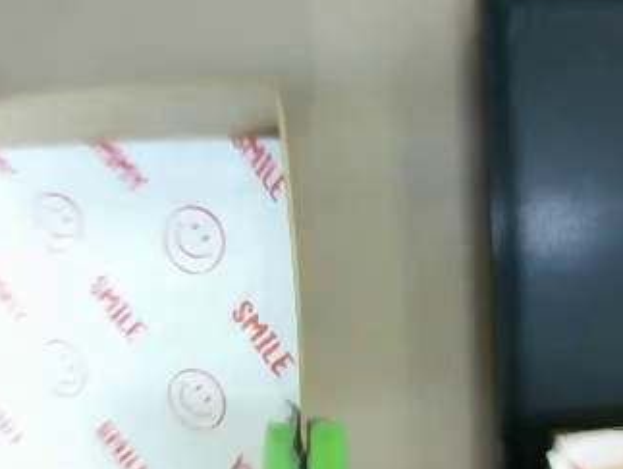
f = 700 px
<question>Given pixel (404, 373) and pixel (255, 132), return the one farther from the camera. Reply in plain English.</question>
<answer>pixel (404, 373)</answer>
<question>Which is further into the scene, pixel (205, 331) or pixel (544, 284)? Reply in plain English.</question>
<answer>Pixel (544, 284), I'd say.</answer>
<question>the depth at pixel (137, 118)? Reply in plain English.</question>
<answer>17.1 cm, roughly.</answer>
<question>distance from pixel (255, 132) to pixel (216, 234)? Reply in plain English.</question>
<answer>I get 2.6 cm.</answer>
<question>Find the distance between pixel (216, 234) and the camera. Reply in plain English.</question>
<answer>I'd estimate 16.8 cm.</answer>
